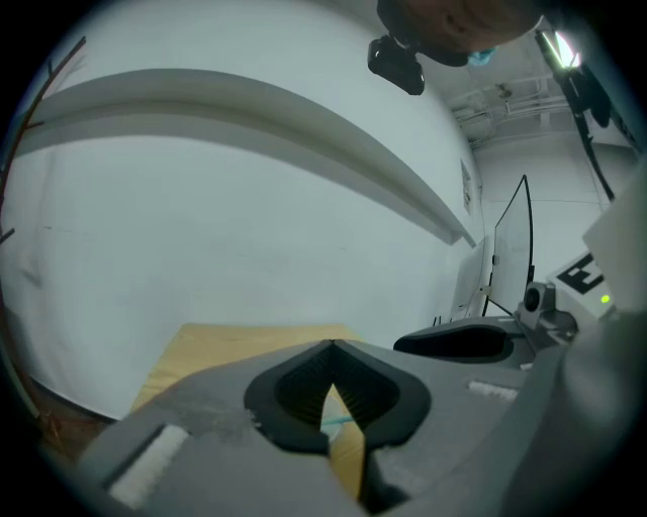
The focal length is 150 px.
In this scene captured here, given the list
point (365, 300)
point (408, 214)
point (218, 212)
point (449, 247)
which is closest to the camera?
point (218, 212)

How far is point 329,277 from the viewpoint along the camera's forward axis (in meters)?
0.592

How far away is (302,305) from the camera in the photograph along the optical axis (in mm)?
549

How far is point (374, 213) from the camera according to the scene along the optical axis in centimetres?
68.4

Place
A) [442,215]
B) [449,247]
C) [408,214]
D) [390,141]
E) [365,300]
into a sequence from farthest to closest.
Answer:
[449,247] > [442,215] > [408,214] > [365,300] > [390,141]

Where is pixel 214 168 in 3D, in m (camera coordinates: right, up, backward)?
(-0.341, 0.284, -0.366)

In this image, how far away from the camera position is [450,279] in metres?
1.187

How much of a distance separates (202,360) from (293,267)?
37.9 cm

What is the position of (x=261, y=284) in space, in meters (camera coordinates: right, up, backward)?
(-0.210, -0.079, -0.472)

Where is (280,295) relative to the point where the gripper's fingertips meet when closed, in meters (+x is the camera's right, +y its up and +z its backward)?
(-0.164, -0.068, -0.396)

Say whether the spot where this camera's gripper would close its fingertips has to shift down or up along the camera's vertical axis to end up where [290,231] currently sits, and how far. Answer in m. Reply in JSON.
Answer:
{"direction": "up", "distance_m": 0.150}

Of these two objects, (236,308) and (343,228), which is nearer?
(236,308)

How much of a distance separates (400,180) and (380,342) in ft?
2.983

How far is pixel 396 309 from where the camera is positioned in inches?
33.09

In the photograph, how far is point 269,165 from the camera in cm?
44.6

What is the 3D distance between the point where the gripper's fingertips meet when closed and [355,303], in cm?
59.2

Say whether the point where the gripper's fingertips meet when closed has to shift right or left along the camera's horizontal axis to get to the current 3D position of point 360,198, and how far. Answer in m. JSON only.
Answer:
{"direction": "right", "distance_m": 0.145}

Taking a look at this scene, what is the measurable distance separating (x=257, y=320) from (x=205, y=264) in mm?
247

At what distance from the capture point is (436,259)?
1060 millimetres

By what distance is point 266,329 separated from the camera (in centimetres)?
46.6

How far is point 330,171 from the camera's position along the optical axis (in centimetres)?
55.6

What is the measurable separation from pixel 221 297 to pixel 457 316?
201.9cm

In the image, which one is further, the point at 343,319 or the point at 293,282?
the point at 343,319

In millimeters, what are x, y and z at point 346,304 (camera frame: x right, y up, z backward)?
(89, -194, -646)

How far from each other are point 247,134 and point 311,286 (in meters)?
0.587

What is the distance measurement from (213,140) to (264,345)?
654 millimetres
